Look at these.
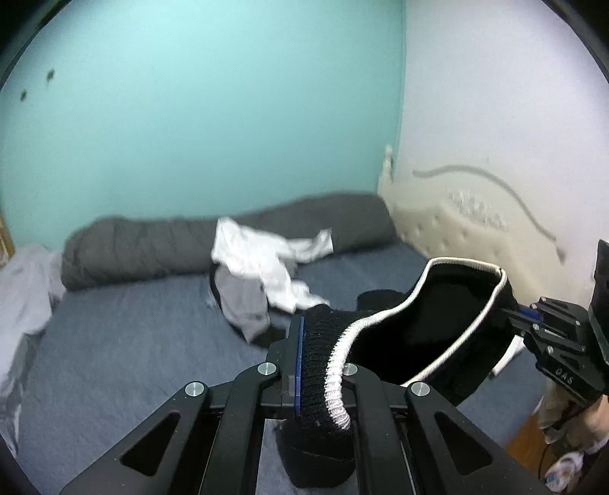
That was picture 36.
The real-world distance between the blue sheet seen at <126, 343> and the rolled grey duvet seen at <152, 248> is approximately 44.1 centimetres.
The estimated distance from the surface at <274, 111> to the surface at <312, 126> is 23.5 centimetres.
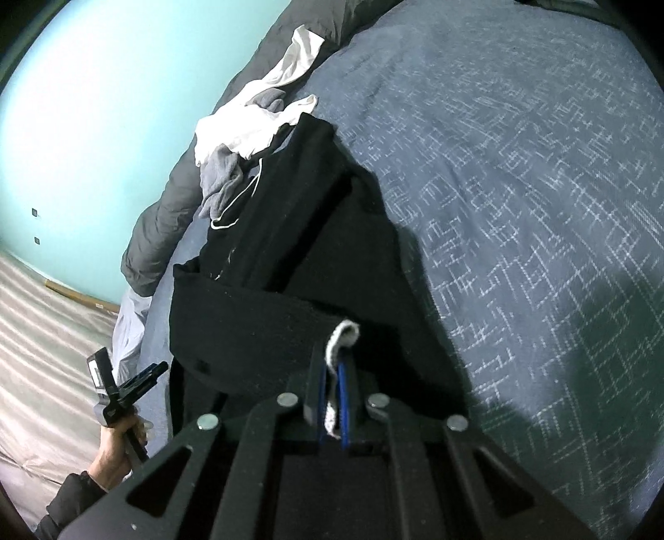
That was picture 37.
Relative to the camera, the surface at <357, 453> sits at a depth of 6.5 centimetres.
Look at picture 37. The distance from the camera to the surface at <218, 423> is 6.7 centimetres.
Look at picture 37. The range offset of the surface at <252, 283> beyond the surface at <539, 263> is 14.7 centimetres.
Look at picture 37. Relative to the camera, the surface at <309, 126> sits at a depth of 30.1 centimetres.
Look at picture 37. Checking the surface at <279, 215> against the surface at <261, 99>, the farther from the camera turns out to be the surface at <261, 99>.
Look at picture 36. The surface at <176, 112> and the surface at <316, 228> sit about 95.4 centimetres from each other.
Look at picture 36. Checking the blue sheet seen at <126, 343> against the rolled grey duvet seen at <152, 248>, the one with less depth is the blue sheet.
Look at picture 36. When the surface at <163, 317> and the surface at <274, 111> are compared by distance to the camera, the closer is the surface at <163, 317>.
